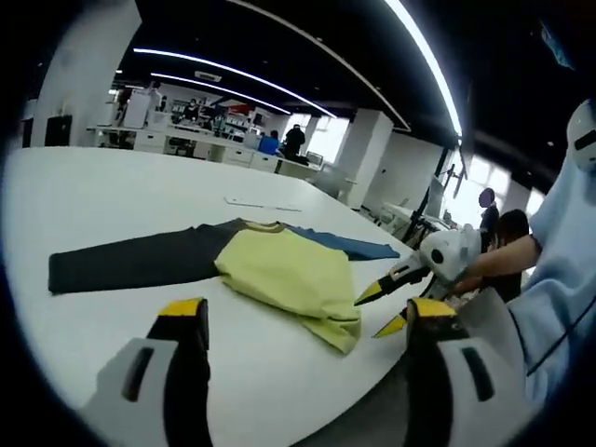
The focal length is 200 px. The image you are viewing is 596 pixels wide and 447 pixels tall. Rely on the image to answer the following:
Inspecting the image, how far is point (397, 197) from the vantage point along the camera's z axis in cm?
467.6

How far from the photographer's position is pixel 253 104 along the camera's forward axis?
5405 mm

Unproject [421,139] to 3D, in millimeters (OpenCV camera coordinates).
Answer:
(3005, -2082, 4171)

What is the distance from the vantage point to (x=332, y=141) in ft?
17.446

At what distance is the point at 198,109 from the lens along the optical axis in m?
4.159

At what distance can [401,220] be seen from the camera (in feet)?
7.904

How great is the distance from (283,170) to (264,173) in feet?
5.942

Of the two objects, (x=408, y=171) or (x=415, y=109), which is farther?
(x=408, y=171)

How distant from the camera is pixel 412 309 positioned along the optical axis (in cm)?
9.2

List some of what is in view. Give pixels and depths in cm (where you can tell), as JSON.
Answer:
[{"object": "white table", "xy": [112, 186]}, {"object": "light blue sleeve", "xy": [559, 270]}, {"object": "thin pale strip", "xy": [263, 202], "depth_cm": 67.9}]

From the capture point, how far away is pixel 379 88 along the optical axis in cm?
295.6

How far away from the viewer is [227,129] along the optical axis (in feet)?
16.262

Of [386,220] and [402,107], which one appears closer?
[386,220]

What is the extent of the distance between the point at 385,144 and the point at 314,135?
2308 mm

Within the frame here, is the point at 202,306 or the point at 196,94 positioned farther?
the point at 196,94

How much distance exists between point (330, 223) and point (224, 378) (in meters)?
0.633

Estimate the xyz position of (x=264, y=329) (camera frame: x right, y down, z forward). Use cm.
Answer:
(-5.4, 14.4, 22.5)

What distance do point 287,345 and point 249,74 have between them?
527.7 centimetres
